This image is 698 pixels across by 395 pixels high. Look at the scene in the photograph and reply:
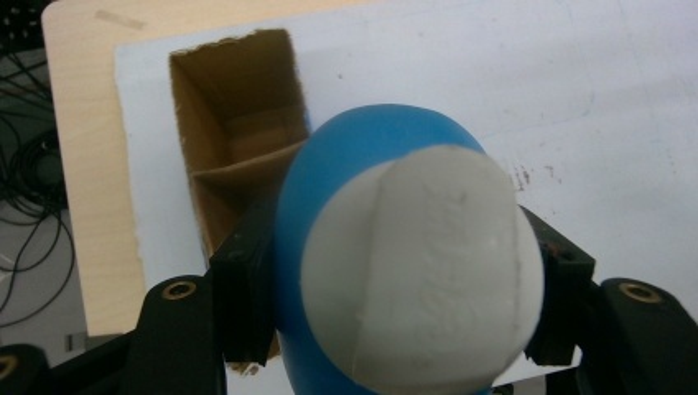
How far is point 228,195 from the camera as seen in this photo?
14.14 inches

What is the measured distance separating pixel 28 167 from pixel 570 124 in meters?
1.399

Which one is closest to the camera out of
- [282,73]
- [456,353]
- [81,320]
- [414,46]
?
[456,353]

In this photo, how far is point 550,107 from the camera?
1.517 ft

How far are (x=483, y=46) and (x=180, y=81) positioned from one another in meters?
0.374

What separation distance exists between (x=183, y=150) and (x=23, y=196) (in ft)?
3.819

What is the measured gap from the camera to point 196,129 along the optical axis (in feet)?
1.044

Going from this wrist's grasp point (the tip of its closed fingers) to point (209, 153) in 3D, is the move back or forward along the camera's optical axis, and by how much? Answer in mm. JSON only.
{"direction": "forward", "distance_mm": 230}

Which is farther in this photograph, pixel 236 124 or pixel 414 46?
pixel 414 46

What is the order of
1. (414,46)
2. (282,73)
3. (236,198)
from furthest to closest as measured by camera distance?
(414,46) > (236,198) > (282,73)

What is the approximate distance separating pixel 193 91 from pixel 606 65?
1.681ft

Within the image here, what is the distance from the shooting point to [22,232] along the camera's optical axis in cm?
107.6

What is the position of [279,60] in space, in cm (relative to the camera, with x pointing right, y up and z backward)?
(-6.5, 12.7, -32.7)

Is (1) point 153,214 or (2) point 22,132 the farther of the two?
(2) point 22,132

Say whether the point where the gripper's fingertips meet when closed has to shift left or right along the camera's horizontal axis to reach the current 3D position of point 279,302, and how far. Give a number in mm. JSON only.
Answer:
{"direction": "left", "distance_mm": 26}

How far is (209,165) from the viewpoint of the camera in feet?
1.097

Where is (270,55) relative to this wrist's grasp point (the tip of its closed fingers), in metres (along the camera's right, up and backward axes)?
(-0.080, 0.135, -0.204)

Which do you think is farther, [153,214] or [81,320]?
[81,320]

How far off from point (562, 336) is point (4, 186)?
1.474m

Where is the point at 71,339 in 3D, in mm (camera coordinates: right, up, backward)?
(-356, -182, -454)

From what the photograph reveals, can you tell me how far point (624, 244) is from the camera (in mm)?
449

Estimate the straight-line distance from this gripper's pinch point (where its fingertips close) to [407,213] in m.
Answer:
0.054

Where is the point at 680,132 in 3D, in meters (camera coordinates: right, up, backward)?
(0.434, 0.086, -0.465)

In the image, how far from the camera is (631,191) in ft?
1.495

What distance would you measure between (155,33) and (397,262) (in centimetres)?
53.2

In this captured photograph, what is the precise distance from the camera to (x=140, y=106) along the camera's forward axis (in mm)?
452

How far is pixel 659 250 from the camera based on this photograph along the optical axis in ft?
1.475
